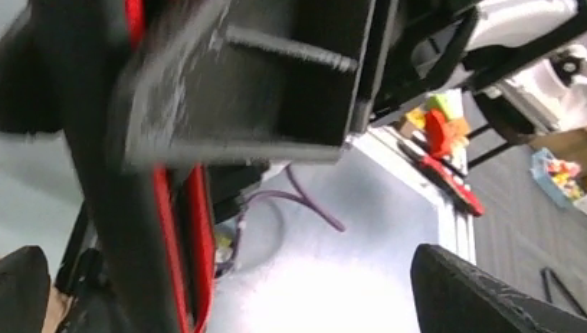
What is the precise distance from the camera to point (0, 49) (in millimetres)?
98

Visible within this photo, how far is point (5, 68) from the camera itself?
0.10 meters

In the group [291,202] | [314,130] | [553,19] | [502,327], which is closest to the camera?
[502,327]

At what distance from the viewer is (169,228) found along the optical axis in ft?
0.41

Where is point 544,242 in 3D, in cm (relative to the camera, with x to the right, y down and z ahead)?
(124.1, 38.3, 318.7)

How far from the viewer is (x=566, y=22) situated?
1.407 feet

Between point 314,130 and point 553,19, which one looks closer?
point 314,130

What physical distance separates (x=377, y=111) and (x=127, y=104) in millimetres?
225

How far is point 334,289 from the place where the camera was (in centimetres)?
73.7

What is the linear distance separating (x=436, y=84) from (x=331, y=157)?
0.546ft

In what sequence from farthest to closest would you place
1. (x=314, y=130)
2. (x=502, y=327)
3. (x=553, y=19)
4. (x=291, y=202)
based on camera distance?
1. (x=291, y=202)
2. (x=553, y=19)
3. (x=314, y=130)
4. (x=502, y=327)

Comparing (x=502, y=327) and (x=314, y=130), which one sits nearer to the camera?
(x=502, y=327)

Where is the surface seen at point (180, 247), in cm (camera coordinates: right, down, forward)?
(-2.6, 1.8, 13.9)

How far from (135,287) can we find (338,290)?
0.63 metres

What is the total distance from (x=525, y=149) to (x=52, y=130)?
144.25 inches

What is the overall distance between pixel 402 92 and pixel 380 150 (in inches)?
25.30

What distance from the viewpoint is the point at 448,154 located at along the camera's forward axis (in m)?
1.05

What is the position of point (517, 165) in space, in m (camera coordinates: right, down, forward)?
(1.164, -0.005, 3.359)

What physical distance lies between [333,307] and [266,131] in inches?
23.82

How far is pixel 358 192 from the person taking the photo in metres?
0.86

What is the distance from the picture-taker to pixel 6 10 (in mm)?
573

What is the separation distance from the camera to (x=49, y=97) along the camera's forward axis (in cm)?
10.7
